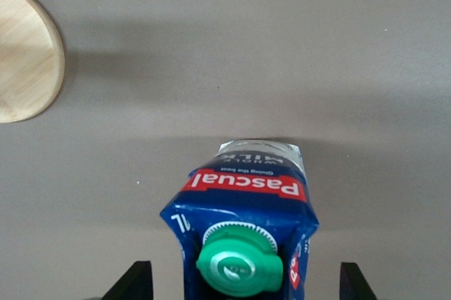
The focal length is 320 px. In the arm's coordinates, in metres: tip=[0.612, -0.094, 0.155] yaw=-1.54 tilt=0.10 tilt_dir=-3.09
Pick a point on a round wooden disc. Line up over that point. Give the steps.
Round wooden disc: pixel (31, 52)
Where the gripper would land: (245, 280)
Error right in the image ≈ -0.197 m
Error up in the image ≈ 0.138 m
Image right, in the arm's axes = (cos(yaw), sin(yaw)) = (cos(-1.54), sin(-1.54)) = (0.031, -1.000)
Image up, in the arm's axes = (-sin(yaw), cos(yaw)) = (1.000, 0.031)
Move = error right · image right + error up · image up = -0.197 · (0.031, -1.000) + 0.138 · (1.000, 0.031) = (0.132, 0.201) m
Target = tip + move = (0.612, -0.094) + (0.132, 0.201) = (0.744, 0.107) m
Length of the move = √(0.132² + 0.201²) = 0.240 m
Lined up before the move (within 0.02 m)? 0.240 ≥ 0.02, so no
